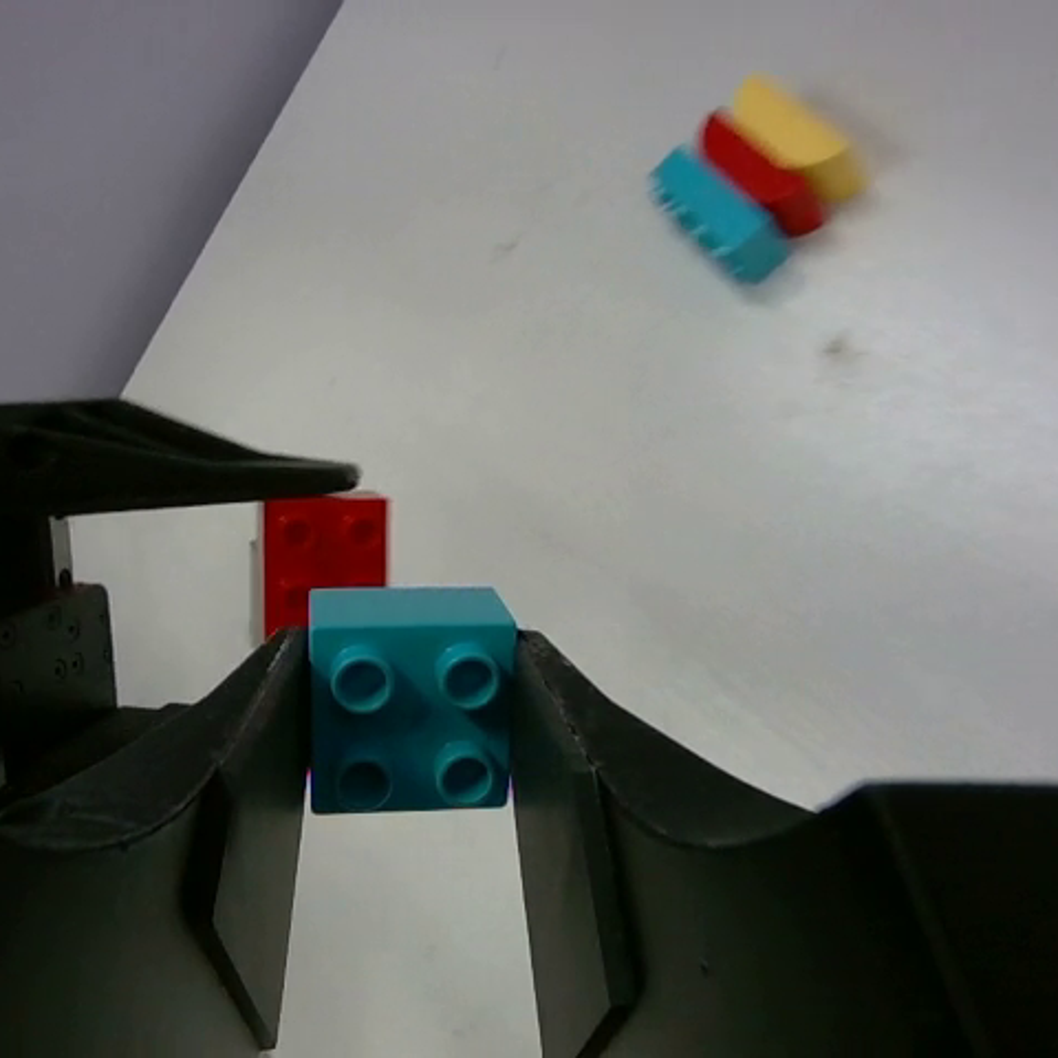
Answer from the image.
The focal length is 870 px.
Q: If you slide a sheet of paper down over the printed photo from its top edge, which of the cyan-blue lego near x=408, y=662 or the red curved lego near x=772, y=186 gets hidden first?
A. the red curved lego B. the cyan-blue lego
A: A.
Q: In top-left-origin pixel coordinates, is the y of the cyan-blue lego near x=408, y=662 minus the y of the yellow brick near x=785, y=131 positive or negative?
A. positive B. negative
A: A.
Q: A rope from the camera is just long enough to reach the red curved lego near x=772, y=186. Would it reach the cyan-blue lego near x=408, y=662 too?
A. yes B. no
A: A.
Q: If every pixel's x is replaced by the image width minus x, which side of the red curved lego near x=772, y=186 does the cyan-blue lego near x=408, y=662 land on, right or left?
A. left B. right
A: B.
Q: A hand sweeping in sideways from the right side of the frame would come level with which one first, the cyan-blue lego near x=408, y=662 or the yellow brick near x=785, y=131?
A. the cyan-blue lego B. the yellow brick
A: B.
